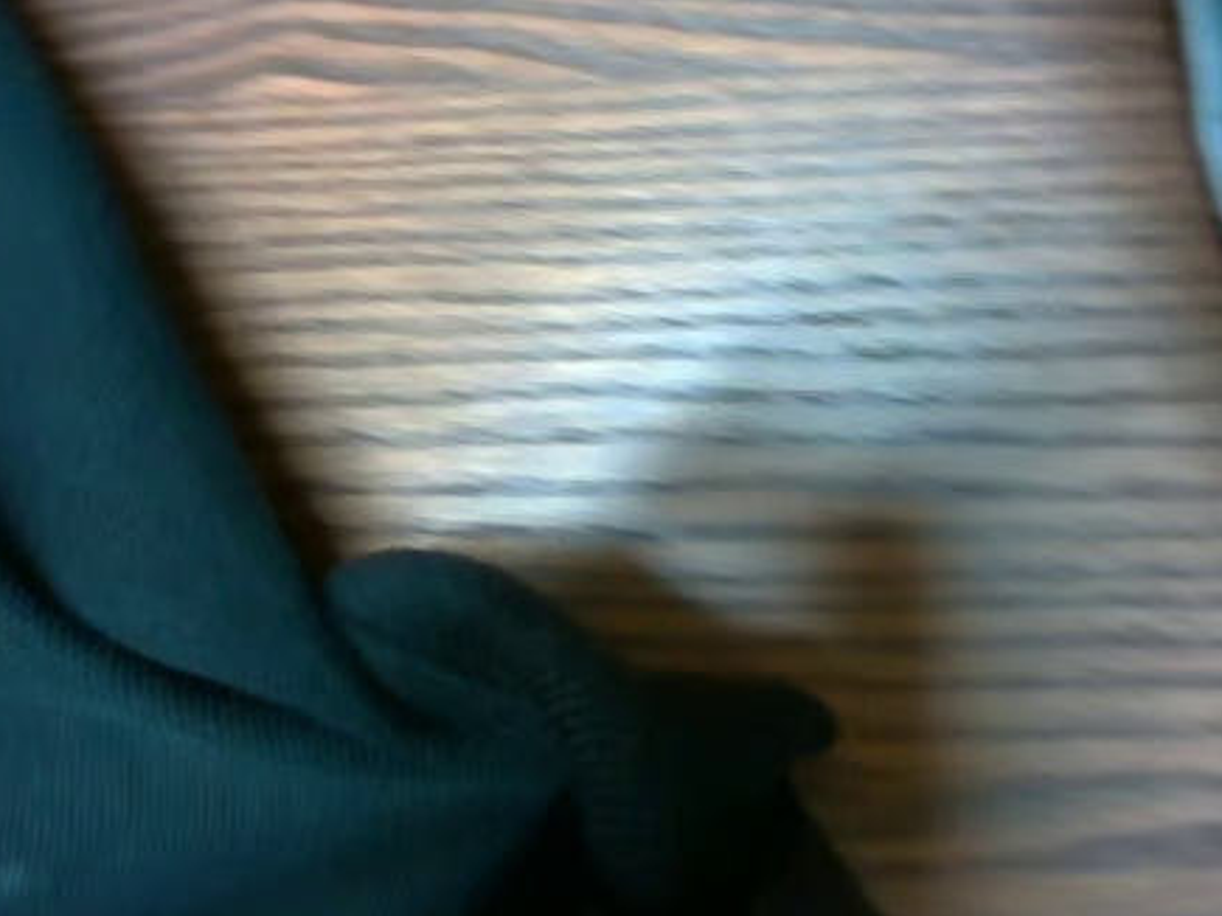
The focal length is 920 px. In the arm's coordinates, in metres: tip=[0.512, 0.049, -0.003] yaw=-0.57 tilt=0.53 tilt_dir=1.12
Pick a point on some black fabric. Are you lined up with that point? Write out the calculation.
Black fabric: pixel (599, 726)
Spot straight below the gripper: (672, 788)
Error right in the picture: about -0.006 m
Error up in the picture: about 0.008 m
Picture right, in the arm's axes = (cos(yaw), sin(yaw)) = (cos(-0.57), sin(-0.57)) = (0.842, -0.540)
Picture up, in the arm's axes = (-sin(yaw), cos(yaw)) = (0.540, 0.842)
Move = error right * picture right + error up * picture up = -0.006 * (0.842, -0.540) + 0.008 * (0.540, 0.842) = (-0.001, 0.010) m
Goal = tip + move = (0.512, 0.049) + (-0.001, 0.010) = (0.511, 0.059) m
Distance to move = sqrt((-0.001)^2 + 0.010^2) = 0.010 m
Lined up (within 0.02 m)? 0.010 < 0.02, so yes
